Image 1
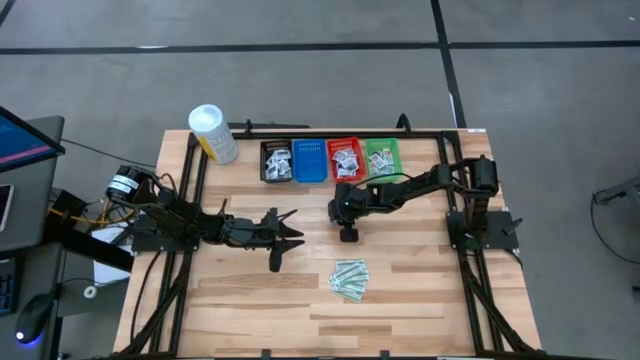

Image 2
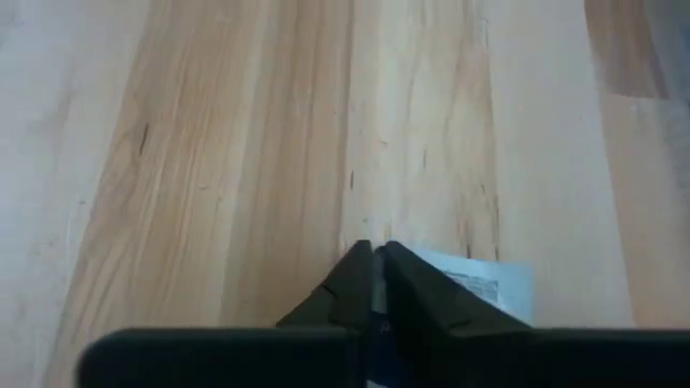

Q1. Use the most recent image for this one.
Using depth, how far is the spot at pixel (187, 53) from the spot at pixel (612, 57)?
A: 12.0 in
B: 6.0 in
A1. B

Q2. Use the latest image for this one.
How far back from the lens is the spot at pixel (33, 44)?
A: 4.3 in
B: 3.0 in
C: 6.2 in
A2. A

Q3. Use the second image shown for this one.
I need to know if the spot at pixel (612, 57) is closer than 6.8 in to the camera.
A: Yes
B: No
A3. A

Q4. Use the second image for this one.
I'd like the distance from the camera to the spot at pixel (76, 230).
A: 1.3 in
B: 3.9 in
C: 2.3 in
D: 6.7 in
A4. B

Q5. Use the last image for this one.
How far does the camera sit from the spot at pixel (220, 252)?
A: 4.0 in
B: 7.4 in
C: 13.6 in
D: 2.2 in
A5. A

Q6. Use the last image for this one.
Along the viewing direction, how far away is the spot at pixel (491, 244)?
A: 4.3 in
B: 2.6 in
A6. A

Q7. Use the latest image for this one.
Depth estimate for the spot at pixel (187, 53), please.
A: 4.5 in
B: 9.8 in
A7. A

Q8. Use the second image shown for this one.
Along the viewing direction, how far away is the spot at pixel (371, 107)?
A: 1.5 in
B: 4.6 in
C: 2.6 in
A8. B

